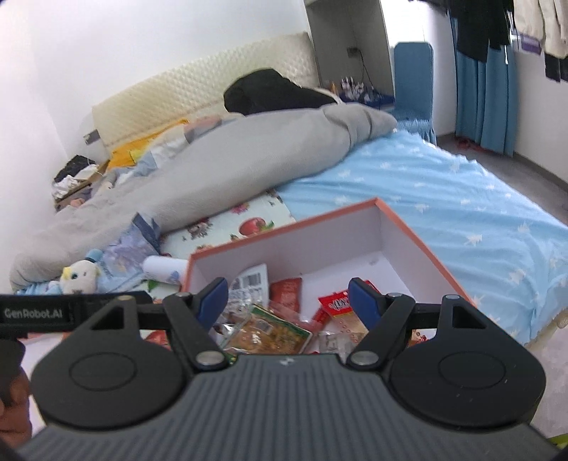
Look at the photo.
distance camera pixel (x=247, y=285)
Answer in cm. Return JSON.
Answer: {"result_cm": 42.8}
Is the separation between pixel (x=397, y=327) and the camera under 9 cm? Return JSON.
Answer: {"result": true}
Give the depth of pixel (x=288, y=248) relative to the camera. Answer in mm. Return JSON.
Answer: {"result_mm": 442}
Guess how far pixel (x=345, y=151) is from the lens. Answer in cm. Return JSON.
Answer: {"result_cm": 83.8}
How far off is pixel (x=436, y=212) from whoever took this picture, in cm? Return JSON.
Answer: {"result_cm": 51.3}
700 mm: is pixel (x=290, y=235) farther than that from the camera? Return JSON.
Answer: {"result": false}
